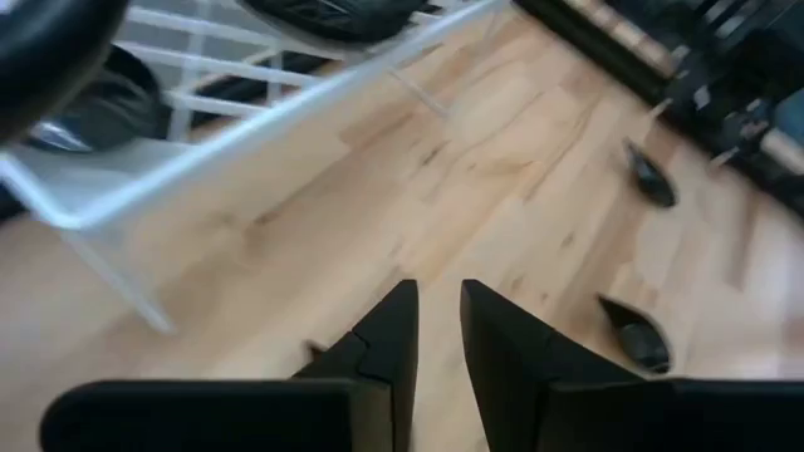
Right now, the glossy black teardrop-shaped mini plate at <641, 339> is 0.33 m from the gripper tips.
